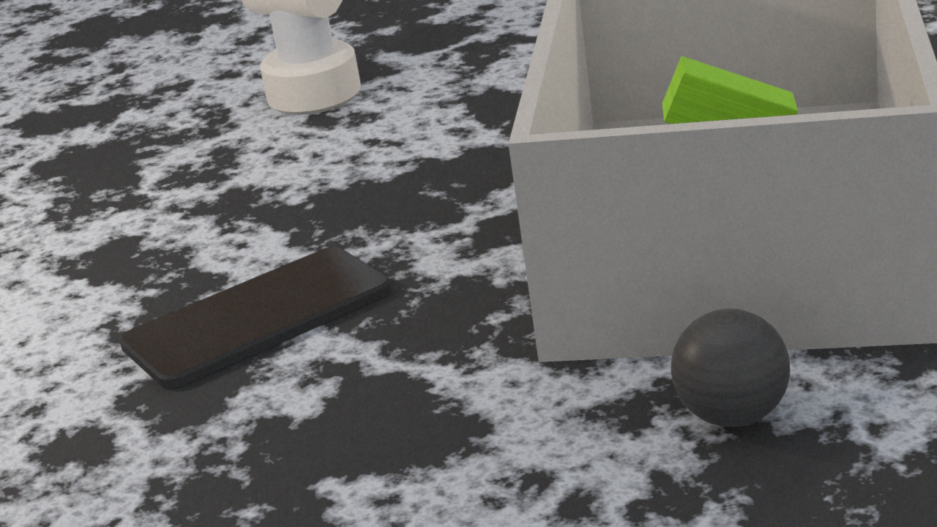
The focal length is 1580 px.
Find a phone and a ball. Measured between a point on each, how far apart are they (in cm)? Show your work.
Phone: pixel (252, 316), depth ≈ 85.9 cm
Ball: pixel (730, 367), depth ≈ 68.7 cm
Gap in the image plane ≈ 23.2 cm
Depth gap = 85.9 − 68.7 = 17.2 cm
Straight-line distance = √(gap in the image plane² + depth gap²) = √(23.2² + 17.2²) = 28.9 cm
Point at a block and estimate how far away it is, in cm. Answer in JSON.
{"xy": [720, 96], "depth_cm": 77.5}
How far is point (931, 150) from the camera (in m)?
0.71
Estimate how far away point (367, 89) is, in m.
1.16
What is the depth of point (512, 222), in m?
0.94
